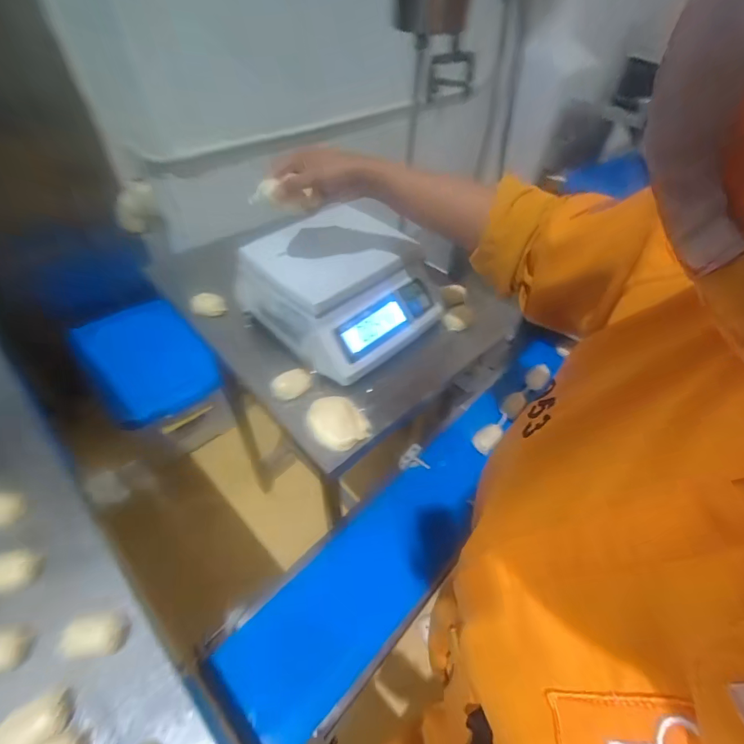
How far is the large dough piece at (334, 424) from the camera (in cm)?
54.4
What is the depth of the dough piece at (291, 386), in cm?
58.3
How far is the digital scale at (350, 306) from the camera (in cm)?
64.4
